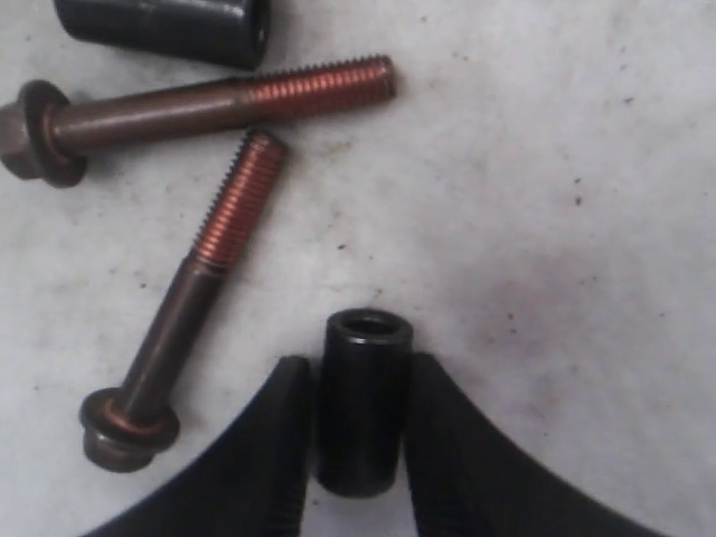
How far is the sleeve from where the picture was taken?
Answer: 10.4 centimetres or so.
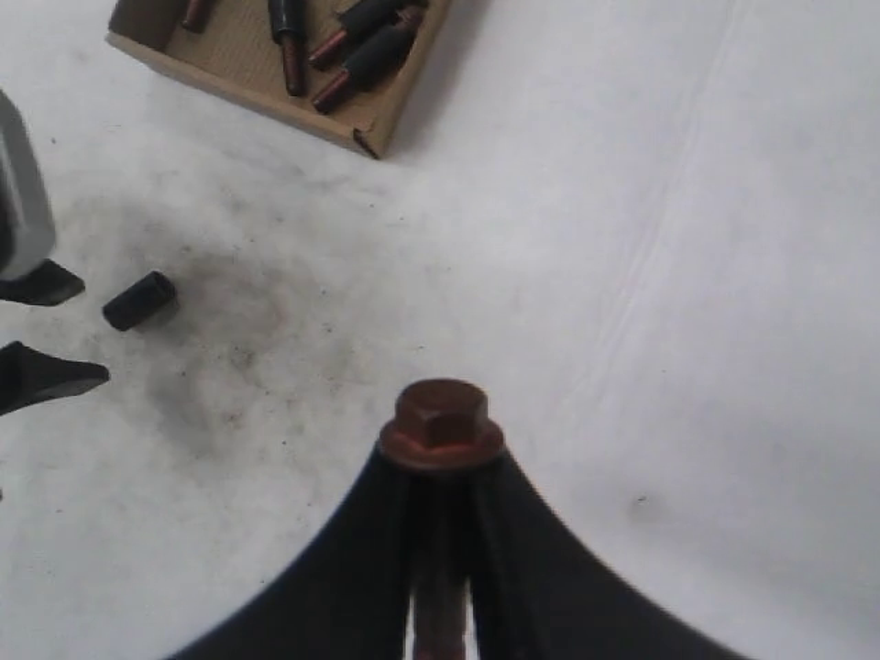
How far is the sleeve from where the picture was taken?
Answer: 35.8 centimetres or so.
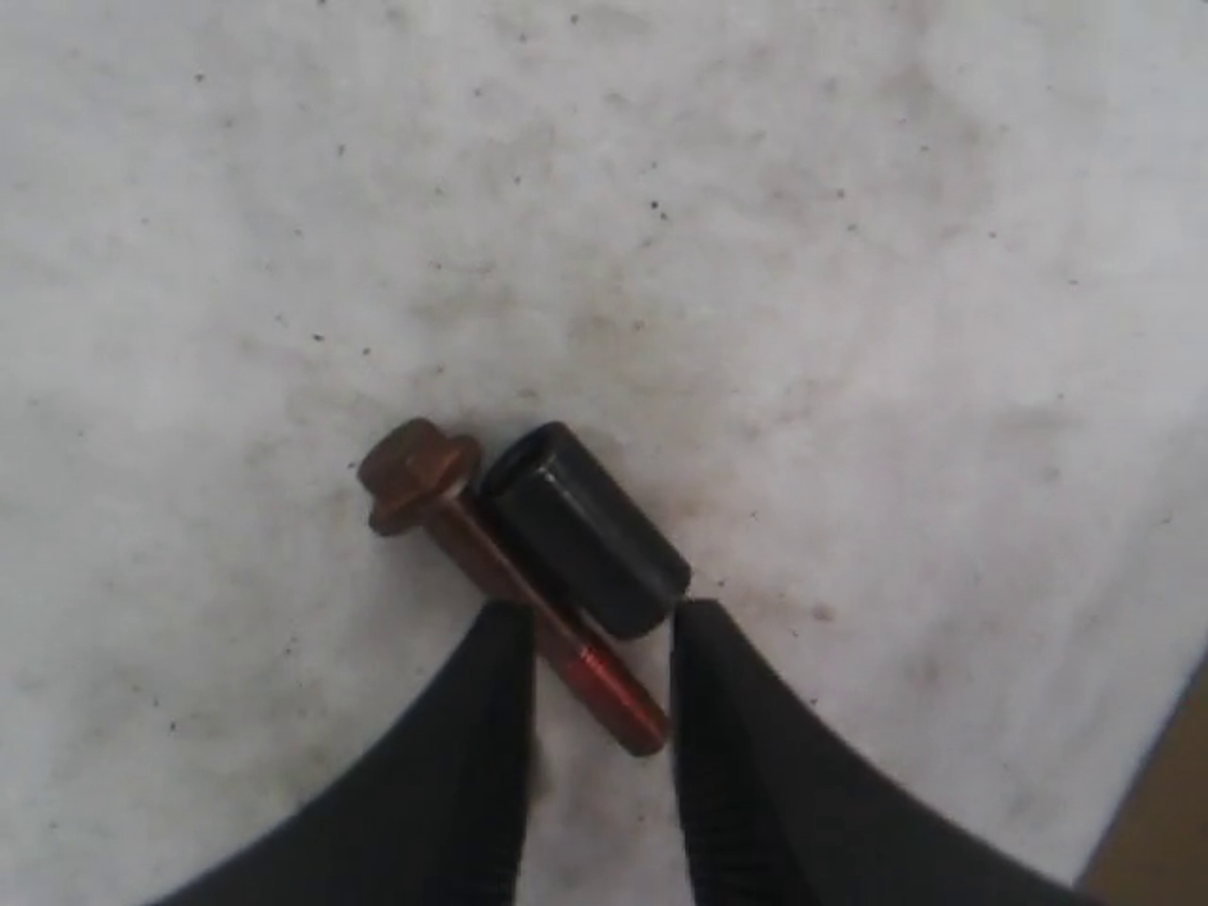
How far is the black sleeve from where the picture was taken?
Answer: 13.9 centimetres or so.
